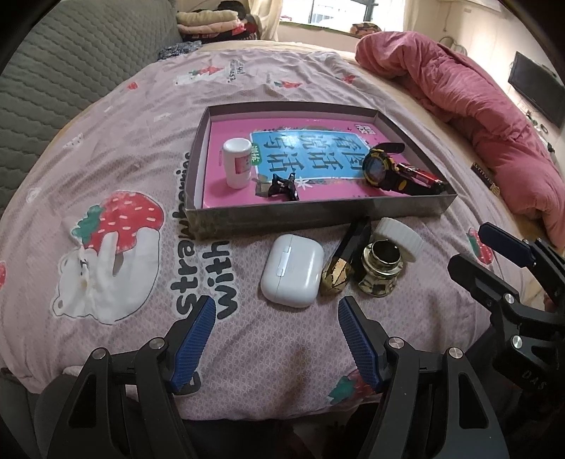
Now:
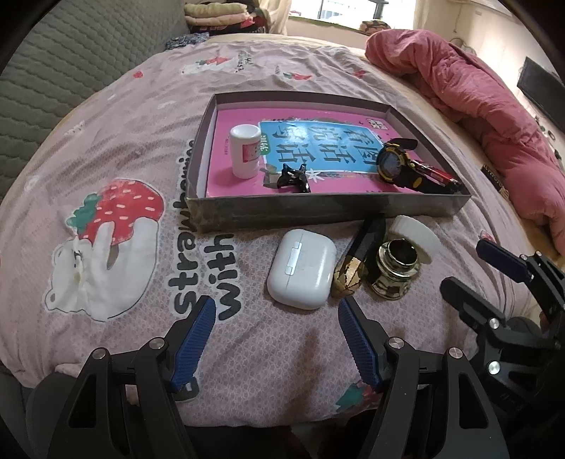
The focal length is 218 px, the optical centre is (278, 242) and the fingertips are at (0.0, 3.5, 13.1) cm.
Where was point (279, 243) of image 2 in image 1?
[271, 247]
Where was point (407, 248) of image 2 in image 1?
[391, 248]
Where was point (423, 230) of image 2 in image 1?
[406, 231]
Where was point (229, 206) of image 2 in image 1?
[224, 214]
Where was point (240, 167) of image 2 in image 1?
[233, 178]
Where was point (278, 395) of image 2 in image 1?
[274, 388]
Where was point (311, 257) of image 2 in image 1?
[300, 260]
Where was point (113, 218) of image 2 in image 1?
[116, 228]
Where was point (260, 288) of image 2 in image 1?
[254, 290]
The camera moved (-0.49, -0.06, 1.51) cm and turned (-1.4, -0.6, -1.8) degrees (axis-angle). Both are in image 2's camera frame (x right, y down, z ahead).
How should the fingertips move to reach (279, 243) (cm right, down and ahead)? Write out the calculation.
Same point in image 1: (271, 247)
Lens distortion: small
Without the rotation = (271, 247) rotated by (1.4, 0.6, 1.8) degrees = (273, 241)
Disparity in x = 273 - 279 = -6 px, too small to triangulate
Depth by eye ≈ 17.2 cm
Right of the camera = (x - centre x) · depth / focal length = (279 - 278) · 17.2 / 218 = 0.1 cm
Down from the camera = (y - centre y) · depth / focal length = (243 - 242) · 17.2 / 218 = 0.1 cm
From the fingertips = (right, down, depth) - fingertips = (0.1, 0.1, 17.2) - (0.0, 3.5, 13.1) = (0.1, -3.4, 4.1) cm
Between the fingers? no
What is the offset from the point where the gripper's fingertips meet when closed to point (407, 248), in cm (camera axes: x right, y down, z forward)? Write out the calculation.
Same point in image 1: (391, 248)
Lens distortion: too large to triangulate
Depth by eye ≈ 14.7 cm
Right of the camera ≈ 9.9 cm
Down from the camera ≈ 0.5 cm
From the fingertips = (right, down, depth) - fingertips = (9.9, 0.5, 14.7) - (0.0, 3.5, 13.1) = (9.9, -3.0, 1.6) cm
Between the fingers? no
